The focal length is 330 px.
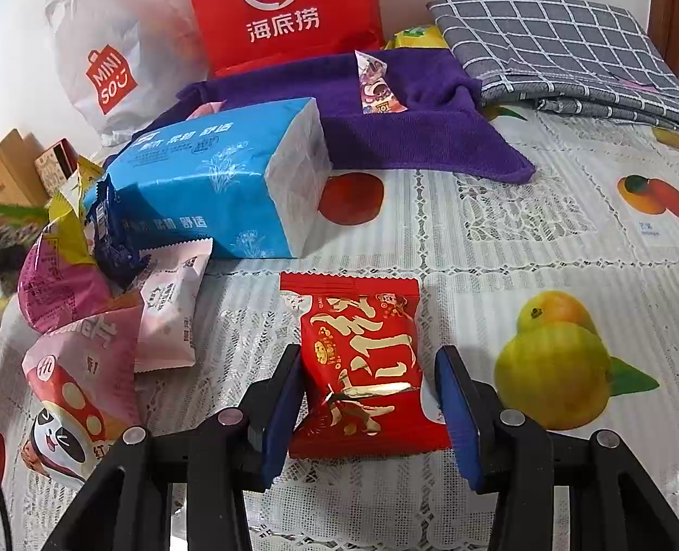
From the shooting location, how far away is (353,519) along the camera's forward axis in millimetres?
90

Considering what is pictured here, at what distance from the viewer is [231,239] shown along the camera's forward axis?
0.172 m

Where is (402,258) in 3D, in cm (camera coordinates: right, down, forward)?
(3.1, -0.8, 16.3)

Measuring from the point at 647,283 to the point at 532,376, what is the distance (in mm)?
92

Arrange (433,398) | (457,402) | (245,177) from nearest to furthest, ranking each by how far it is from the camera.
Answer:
(457,402) → (433,398) → (245,177)

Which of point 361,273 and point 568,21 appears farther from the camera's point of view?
point 568,21

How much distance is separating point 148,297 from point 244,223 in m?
0.064

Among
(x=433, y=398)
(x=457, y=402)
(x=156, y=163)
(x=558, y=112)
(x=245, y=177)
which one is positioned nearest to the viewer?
(x=457, y=402)

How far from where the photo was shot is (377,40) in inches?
12.90

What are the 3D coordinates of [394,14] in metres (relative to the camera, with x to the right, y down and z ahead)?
(0.068, -0.370, 0.363)

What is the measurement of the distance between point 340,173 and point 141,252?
0.463 feet

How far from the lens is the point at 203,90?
37.4cm

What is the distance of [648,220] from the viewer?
142mm

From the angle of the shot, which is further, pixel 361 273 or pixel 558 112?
pixel 558 112

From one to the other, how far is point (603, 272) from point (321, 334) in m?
0.141

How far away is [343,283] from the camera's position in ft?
0.398

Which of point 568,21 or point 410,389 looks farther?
point 568,21

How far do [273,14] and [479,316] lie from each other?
1.310 ft

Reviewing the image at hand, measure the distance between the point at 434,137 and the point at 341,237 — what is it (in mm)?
88

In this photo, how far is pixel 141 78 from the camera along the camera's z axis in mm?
343

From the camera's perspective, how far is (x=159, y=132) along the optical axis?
202 millimetres

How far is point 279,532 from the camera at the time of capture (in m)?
0.090

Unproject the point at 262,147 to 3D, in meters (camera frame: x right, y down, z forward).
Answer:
(-0.037, -0.060, 0.147)
